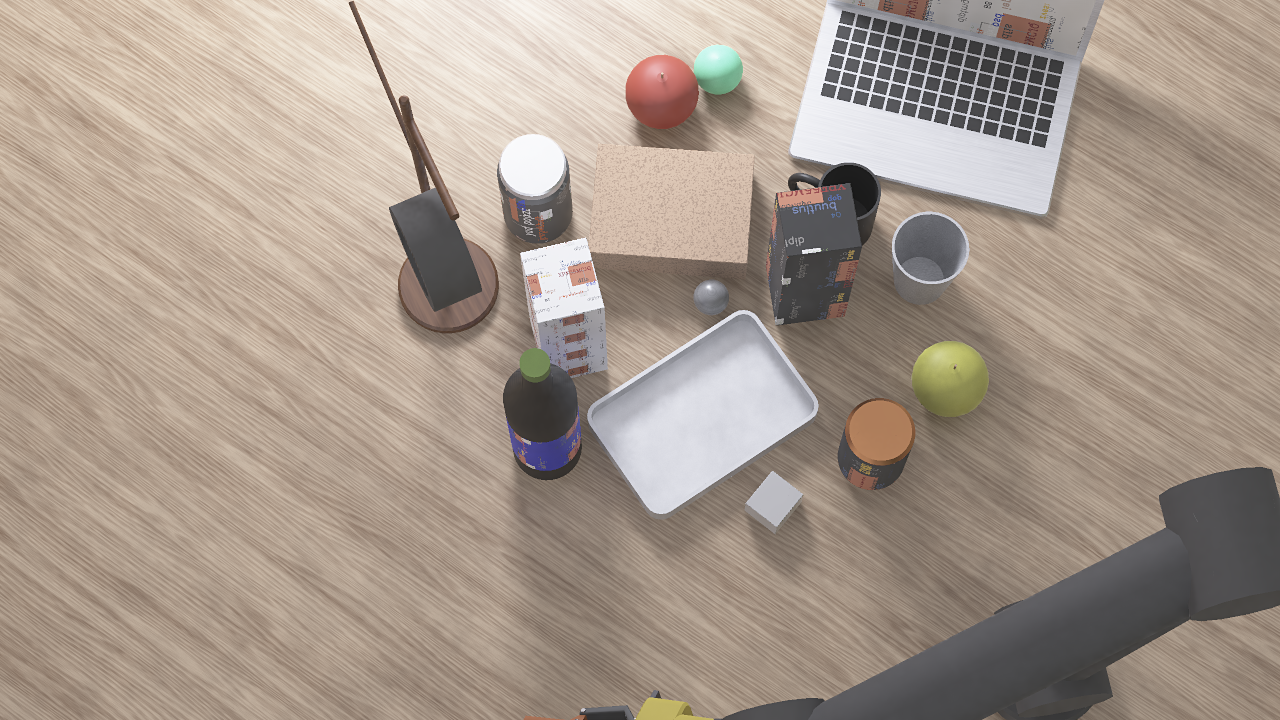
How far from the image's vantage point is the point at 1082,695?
2303 mm

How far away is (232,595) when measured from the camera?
248.0cm

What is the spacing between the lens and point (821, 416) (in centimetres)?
254.1

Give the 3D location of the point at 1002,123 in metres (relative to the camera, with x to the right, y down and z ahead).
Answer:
(0.415, -0.271, 2.635)

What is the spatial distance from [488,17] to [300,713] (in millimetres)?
835

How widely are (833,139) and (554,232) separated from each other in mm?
339

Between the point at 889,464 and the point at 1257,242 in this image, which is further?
the point at 1257,242

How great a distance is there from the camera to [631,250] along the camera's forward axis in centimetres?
254.8

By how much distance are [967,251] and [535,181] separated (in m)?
0.47

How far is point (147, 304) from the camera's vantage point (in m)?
2.58

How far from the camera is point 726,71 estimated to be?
8.572ft

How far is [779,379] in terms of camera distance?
8.368 ft

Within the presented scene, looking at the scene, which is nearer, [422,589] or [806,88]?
[422,589]

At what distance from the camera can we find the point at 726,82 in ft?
8.59

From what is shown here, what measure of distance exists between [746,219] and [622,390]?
236 millimetres

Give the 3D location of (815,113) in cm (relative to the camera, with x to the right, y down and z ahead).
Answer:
(20.1, -28.3, 264.0)
